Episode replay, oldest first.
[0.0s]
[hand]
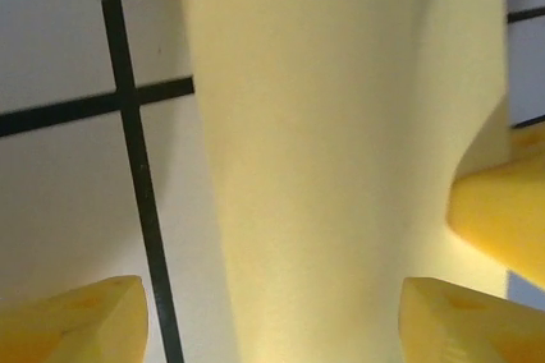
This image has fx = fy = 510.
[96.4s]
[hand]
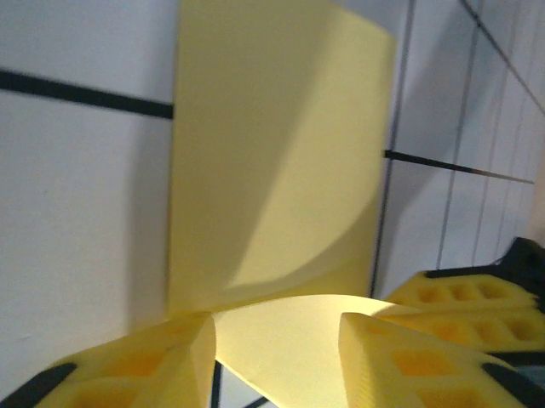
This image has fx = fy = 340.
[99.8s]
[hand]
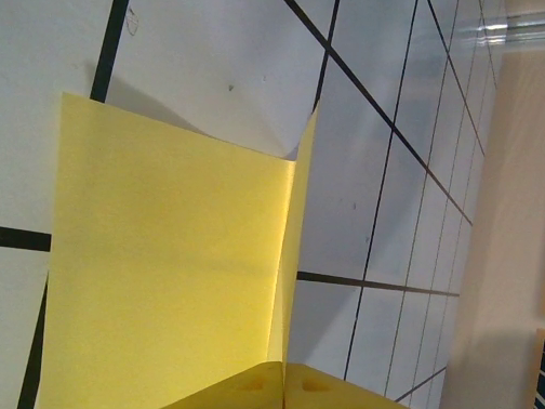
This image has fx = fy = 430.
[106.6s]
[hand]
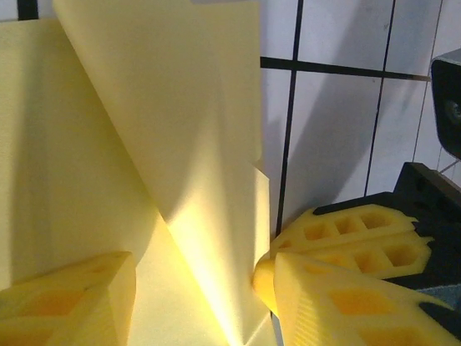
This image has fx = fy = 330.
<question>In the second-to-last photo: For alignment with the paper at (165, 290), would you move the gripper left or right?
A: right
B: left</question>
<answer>B</answer>
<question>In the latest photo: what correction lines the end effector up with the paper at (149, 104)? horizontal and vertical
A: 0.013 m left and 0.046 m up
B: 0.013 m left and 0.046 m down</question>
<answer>A</answer>
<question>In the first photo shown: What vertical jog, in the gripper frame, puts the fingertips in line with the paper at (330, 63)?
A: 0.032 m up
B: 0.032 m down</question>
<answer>A</answer>
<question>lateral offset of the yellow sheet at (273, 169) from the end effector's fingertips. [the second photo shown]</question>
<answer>0.001 m left</answer>
